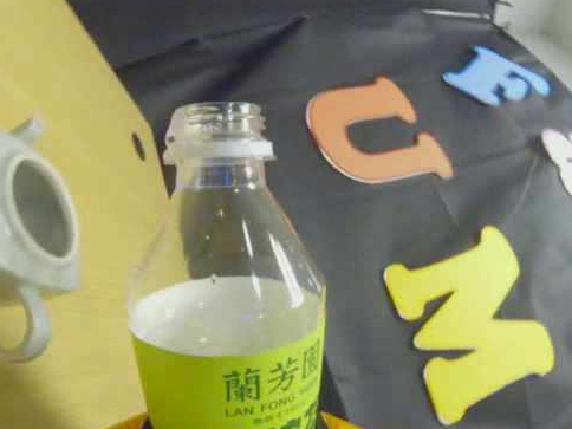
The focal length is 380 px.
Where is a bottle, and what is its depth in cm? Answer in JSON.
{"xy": [227, 287], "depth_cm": 9.6}
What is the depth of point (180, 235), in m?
0.10
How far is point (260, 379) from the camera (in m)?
0.10
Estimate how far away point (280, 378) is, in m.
0.10
